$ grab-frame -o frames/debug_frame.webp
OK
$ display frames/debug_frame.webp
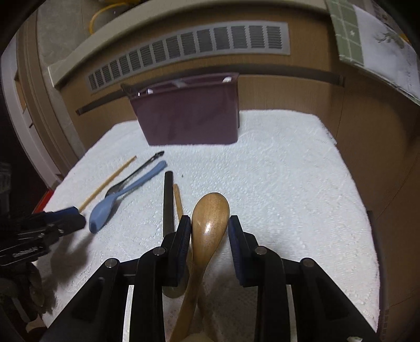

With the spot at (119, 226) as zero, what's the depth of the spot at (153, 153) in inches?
4.2 in

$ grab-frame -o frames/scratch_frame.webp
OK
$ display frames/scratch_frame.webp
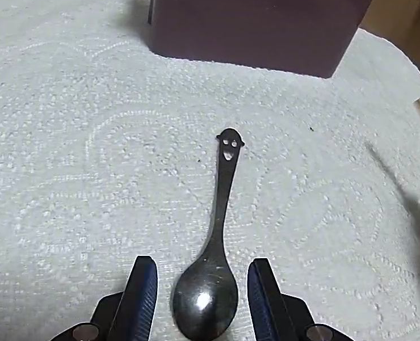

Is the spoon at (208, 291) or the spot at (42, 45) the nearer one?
The spoon at (208, 291)

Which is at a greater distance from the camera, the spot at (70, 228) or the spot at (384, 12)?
The spot at (384, 12)

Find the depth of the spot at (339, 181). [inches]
8.8 in

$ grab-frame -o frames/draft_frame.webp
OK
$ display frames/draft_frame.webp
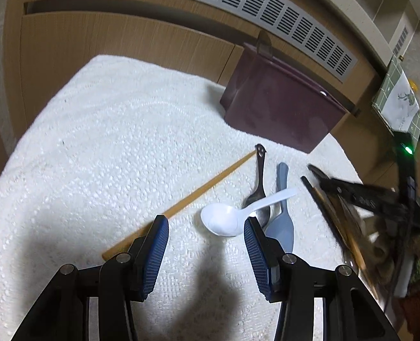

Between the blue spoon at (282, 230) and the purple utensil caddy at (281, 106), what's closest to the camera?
The blue spoon

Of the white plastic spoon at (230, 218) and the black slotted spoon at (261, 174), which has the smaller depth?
The white plastic spoon

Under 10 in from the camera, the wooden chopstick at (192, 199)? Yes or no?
Yes

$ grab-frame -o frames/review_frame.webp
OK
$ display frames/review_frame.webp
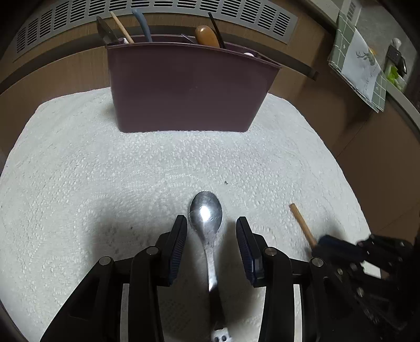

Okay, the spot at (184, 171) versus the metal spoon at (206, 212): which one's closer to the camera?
The metal spoon at (206, 212)

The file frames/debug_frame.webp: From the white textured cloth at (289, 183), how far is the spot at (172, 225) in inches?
5.8 in

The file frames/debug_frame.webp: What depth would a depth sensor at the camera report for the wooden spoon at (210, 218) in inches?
4.7 in

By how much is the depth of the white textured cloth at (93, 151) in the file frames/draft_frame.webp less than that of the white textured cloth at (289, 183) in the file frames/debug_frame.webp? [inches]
1.3 in

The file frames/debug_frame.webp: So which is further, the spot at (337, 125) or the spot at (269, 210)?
The spot at (337, 125)

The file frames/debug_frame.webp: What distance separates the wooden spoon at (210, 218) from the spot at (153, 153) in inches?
8.2 in

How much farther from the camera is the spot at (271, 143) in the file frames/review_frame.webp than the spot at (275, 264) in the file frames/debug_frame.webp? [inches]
6.0 in

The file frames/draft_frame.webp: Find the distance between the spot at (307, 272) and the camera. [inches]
2.6 in

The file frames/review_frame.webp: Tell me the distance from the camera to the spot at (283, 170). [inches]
7.5 in

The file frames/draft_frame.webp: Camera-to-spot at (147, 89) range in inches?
9.7 in

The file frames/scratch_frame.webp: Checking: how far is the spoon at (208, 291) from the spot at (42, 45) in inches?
9.2 in

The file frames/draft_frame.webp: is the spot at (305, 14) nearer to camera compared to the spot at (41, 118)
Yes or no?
No

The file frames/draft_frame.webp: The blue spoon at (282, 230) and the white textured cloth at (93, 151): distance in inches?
7.0 in

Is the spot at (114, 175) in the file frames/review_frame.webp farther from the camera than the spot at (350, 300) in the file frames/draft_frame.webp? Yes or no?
Yes

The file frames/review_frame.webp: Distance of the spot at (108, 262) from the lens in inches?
2.5 in

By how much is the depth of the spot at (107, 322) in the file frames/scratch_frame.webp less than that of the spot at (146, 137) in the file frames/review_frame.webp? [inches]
3.5 in

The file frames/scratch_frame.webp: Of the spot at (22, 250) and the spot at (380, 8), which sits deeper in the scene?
The spot at (380, 8)

